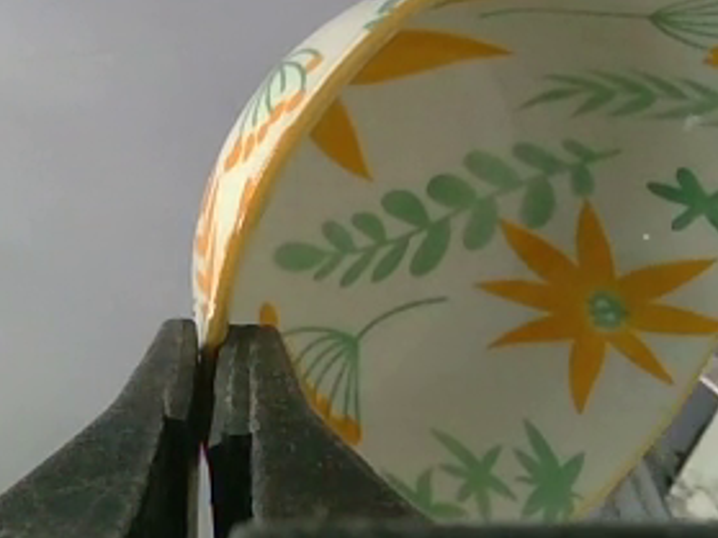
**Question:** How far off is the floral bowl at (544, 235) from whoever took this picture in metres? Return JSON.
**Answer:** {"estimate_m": 0.194}

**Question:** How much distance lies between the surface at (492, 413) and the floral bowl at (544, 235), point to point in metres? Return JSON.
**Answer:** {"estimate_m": 0.035}

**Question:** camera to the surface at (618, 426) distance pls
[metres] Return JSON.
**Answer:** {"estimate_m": 0.196}

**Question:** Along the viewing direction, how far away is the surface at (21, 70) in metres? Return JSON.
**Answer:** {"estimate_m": 0.527}

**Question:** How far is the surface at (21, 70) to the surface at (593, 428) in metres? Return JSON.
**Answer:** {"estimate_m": 0.423}

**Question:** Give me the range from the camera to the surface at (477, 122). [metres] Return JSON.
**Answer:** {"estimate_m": 0.181}

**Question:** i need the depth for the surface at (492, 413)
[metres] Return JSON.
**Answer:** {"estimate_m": 0.194}

